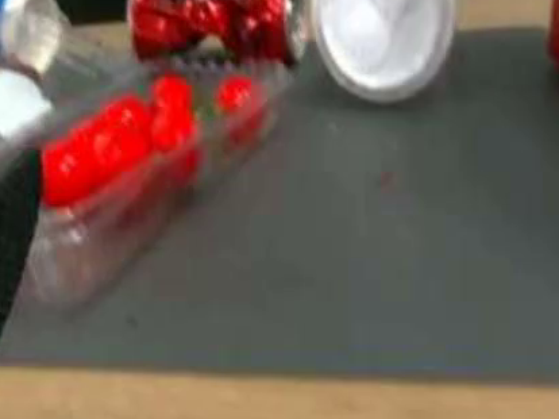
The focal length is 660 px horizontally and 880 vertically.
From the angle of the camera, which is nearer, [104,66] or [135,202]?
[135,202]

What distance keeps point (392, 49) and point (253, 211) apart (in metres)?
0.140

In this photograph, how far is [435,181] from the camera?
0.303 meters

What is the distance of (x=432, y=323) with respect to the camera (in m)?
0.214

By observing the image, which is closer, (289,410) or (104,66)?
(289,410)

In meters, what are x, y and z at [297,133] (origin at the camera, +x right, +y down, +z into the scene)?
(0.010, -0.032, 0.374)

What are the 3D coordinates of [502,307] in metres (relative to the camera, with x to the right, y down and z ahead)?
(0.072, 0.024, 0.218)

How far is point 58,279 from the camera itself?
0.766 ft

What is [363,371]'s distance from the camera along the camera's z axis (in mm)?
199

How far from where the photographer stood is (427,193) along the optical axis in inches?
11.56

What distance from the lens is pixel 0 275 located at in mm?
102

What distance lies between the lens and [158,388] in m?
0.201

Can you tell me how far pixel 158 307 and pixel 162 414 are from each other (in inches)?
1.96

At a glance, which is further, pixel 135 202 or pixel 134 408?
pixel 135 202

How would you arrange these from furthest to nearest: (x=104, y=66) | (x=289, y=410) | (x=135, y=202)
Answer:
1. (x=104, y=66)
2. (x=135, y=202)
3. (x=289, y=410)

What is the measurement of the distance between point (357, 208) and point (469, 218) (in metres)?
0.047

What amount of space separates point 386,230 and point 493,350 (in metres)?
0.075

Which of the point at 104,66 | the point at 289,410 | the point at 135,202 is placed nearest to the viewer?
the point at 289,410

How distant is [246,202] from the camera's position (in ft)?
0.994

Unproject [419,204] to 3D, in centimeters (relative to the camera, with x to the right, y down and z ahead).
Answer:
(6.0, -0.1, 28.4)

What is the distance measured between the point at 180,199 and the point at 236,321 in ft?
0.264

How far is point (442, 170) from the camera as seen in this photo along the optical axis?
311mm

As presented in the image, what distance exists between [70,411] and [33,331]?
4.7 centimetres
